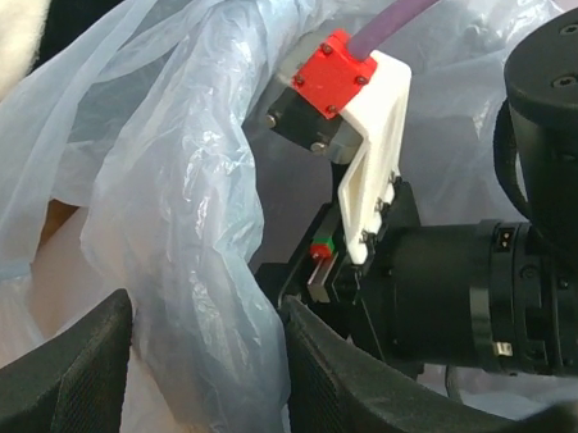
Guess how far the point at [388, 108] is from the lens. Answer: About 7.4 in.
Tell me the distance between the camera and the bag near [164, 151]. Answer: About 5.0 in.
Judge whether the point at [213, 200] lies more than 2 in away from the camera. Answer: Yes.
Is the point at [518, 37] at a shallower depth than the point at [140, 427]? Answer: No.
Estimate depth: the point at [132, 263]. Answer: About 5.1 in.
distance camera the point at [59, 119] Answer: About 6.8 in.
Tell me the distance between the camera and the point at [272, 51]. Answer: About 6.1 in.
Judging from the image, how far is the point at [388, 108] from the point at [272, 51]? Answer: About 1.9 in.
